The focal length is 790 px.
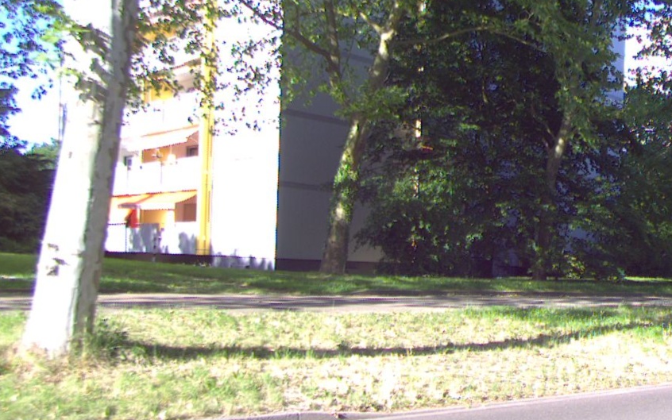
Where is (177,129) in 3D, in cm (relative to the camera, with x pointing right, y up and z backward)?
(-703, 351, -3817)

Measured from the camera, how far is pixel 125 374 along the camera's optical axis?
811 cm

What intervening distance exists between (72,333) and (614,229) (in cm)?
1955

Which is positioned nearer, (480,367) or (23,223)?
(480,367)

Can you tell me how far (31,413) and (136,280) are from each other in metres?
10.5

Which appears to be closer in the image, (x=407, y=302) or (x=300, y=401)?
(x=300, y=401)

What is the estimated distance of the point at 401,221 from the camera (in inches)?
963

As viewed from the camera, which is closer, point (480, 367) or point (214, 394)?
point (214, 394)

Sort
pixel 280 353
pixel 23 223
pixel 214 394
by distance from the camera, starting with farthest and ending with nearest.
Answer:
pixel 23 223 > pixel 280 353 > pixel 214 394

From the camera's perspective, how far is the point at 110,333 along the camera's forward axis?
893 cm

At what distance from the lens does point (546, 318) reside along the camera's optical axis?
1364 centimetres

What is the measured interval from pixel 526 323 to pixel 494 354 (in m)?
2.60

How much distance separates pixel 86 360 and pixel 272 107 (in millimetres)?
24565

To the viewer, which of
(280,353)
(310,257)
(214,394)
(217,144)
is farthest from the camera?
(217,144)

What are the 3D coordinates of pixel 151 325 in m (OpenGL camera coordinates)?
(-2.33, -1.45, -10.64)

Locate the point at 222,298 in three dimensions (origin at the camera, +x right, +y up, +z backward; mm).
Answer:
(-1995, -1555, -14671)

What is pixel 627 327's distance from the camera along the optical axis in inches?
515

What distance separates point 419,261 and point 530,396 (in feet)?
53.1

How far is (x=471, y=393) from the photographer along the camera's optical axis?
28.8ft

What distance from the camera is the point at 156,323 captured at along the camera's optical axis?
10798mm

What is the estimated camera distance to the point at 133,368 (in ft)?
27.5

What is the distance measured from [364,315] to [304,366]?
11.7ft

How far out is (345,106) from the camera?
20543 millimetres
